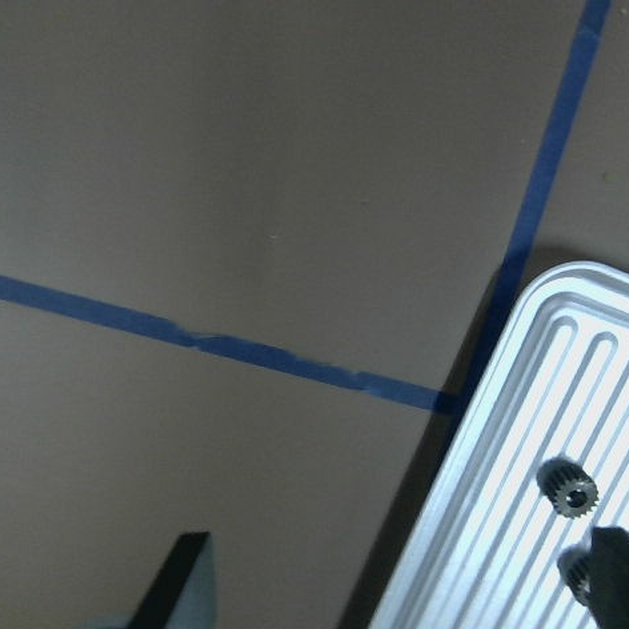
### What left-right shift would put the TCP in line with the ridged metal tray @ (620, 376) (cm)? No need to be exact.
11 cm to the right

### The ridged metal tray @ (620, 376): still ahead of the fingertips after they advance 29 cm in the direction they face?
no

